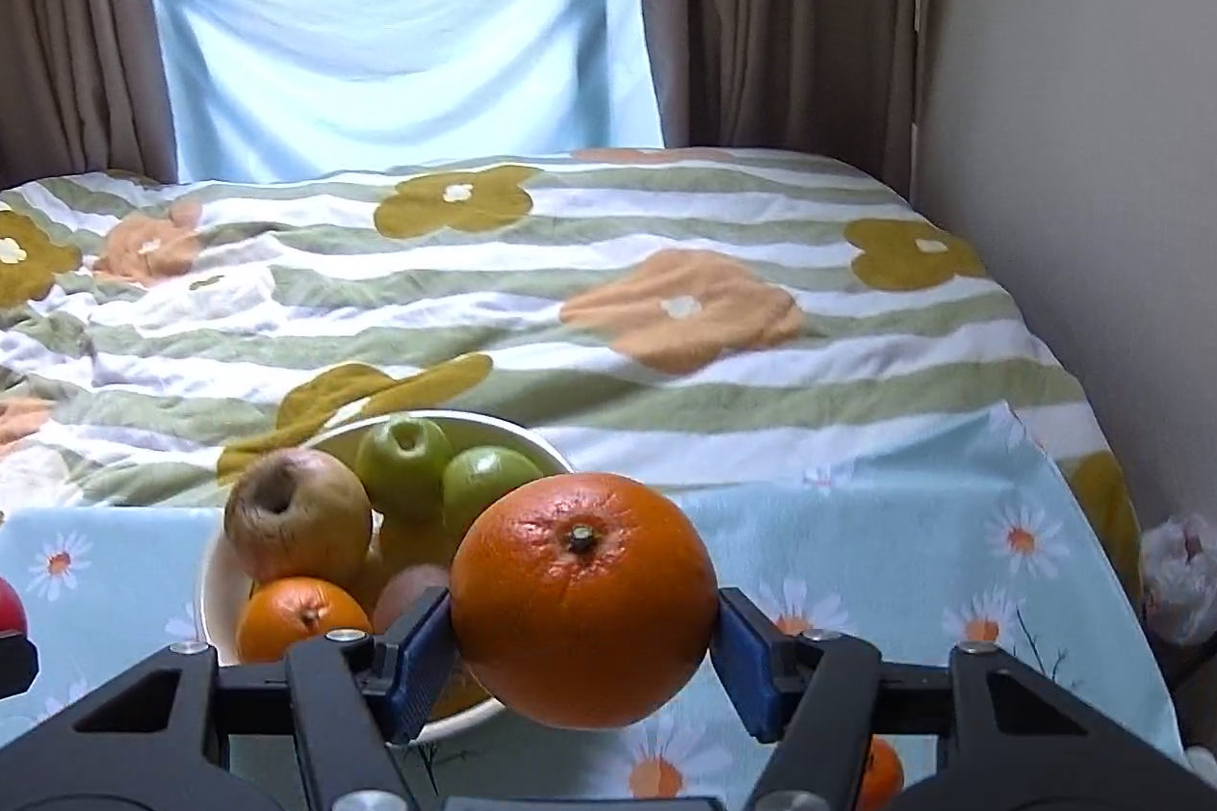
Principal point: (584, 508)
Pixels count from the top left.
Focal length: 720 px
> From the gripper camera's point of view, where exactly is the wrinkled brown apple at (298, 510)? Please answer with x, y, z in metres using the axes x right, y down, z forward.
(-0.124, 0.035, 0.300)
